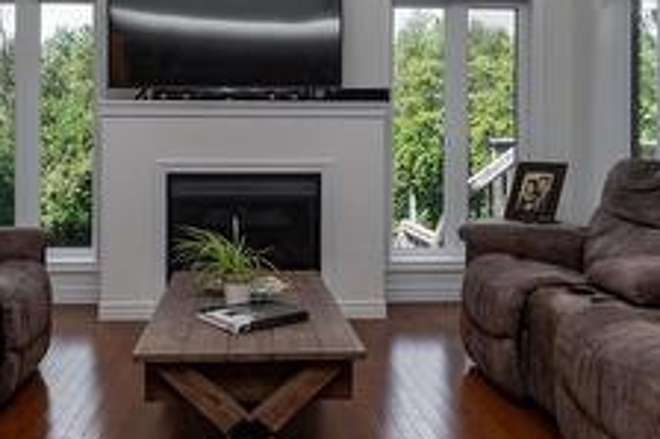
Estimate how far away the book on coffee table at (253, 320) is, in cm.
281.1
